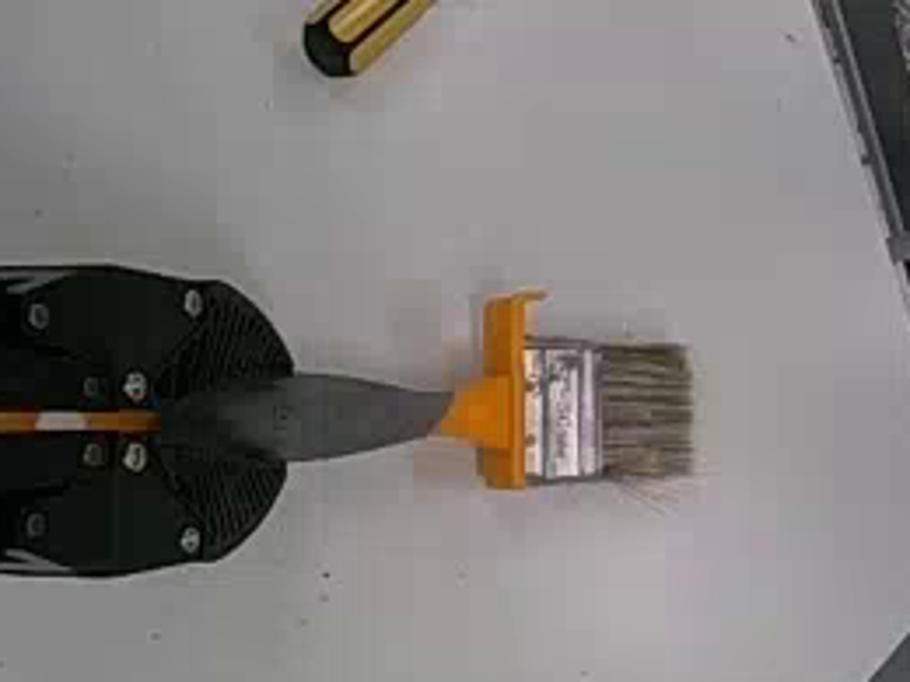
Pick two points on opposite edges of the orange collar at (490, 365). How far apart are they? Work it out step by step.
True size ~ 6.2 cm
Opposite edges: (481, 472), (497, 298)
Apparent size = sqrt((497 - 481)**2 + (472 - 298)**2) = 175 px
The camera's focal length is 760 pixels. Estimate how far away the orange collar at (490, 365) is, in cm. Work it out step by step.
Depth = focal length * true size / apparent size = 760 * 6.2 / 175 = 26.9 cm
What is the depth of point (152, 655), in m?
0.207
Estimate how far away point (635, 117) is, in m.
0.332
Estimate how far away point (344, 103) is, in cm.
25.1
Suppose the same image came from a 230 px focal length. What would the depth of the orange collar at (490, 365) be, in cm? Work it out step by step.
Depth = focal length * true size / apparent size = 230 * 6.2 / 175 = 8.1 cm
